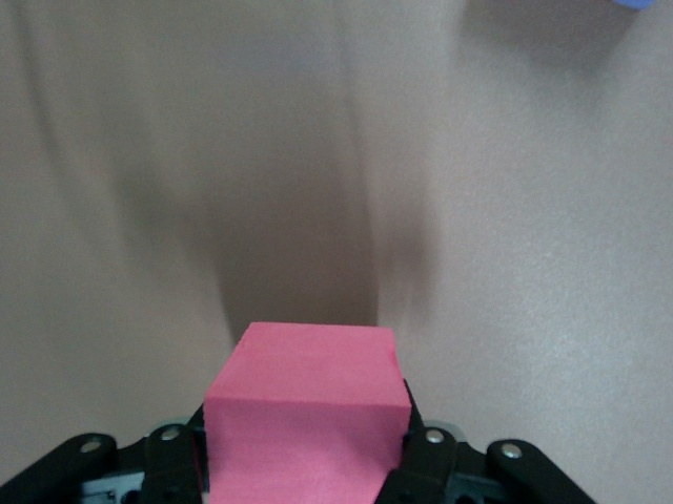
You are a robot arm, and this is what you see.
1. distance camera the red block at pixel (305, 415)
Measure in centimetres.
11.4 centimetres.
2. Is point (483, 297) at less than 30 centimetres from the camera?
Yes.
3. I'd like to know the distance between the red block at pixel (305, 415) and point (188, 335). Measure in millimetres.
121 millimetres.
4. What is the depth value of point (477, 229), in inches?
6.8 inches.
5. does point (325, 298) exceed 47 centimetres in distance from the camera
No.
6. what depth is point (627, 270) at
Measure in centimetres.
16.4 centimetres.
